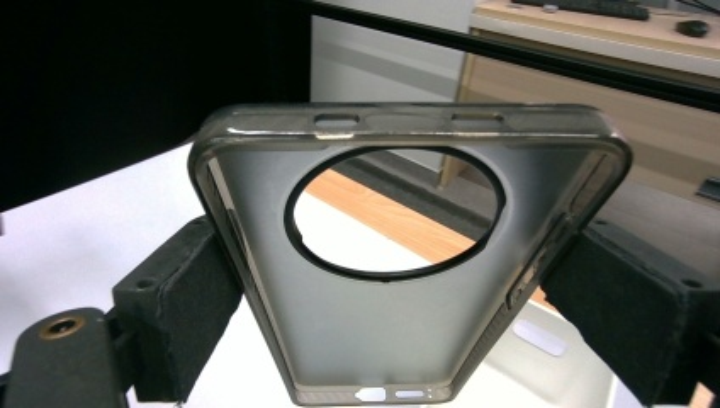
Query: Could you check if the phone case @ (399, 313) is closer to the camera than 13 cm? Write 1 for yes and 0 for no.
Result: 1
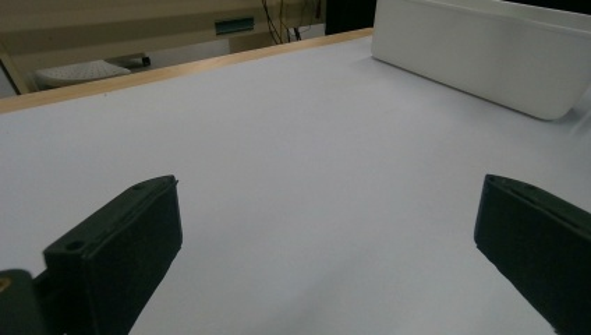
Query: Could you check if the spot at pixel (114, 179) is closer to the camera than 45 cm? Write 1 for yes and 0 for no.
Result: 1
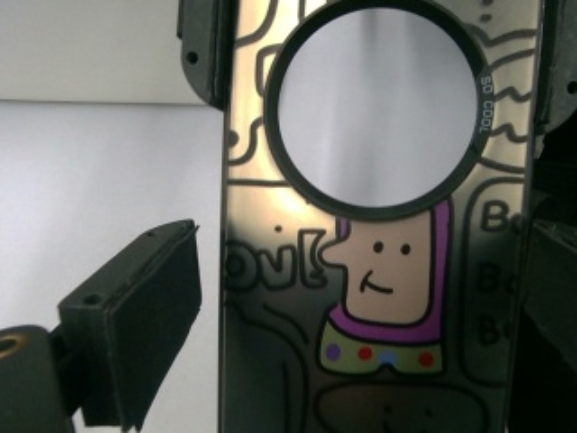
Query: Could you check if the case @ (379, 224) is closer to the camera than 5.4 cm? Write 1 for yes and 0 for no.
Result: 0
